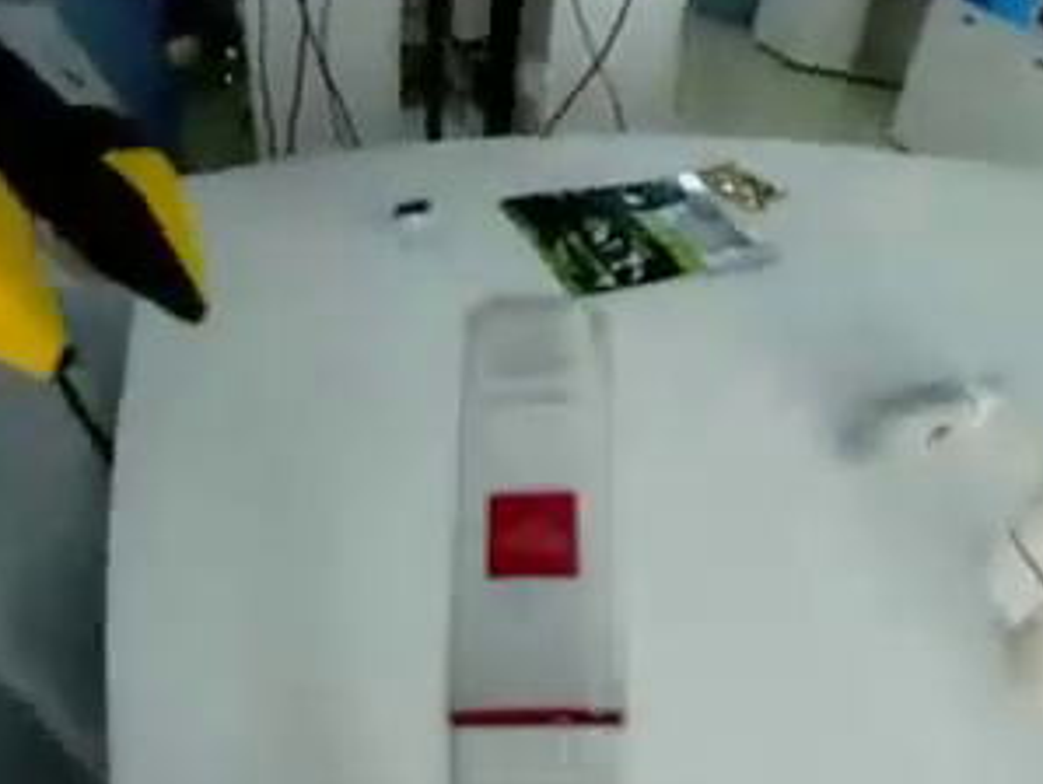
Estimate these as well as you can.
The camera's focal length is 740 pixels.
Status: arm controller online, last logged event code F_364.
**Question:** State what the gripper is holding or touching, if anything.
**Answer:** The gripper doesn't appear to be holding or touching anything.

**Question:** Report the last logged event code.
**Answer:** F_364

**Question:** Tell me how wide the red label at 533,551 is.
**Answer:** 1.4 cm

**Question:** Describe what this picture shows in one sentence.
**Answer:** A blurry view of a white table with a long, clear object marked with a red square, a flat green and black printed item behind it, some pale blurry objects on the right, and a black and yellow object at the left edge.

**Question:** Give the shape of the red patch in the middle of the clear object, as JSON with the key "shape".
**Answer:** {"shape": "square"}

**Question:** The white table at 764,722 or the red label at 533,551, which one's closer?
**Answer:** the red label

